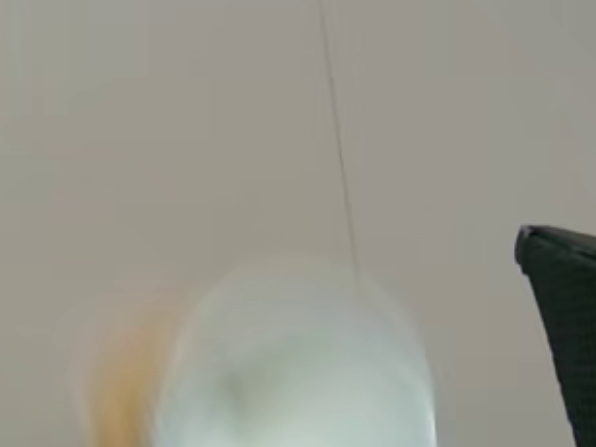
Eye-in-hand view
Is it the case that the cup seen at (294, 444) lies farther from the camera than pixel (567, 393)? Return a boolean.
True
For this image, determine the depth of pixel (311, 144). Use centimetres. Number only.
31
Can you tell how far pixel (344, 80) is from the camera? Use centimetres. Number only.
32
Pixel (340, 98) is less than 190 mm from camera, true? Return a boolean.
False
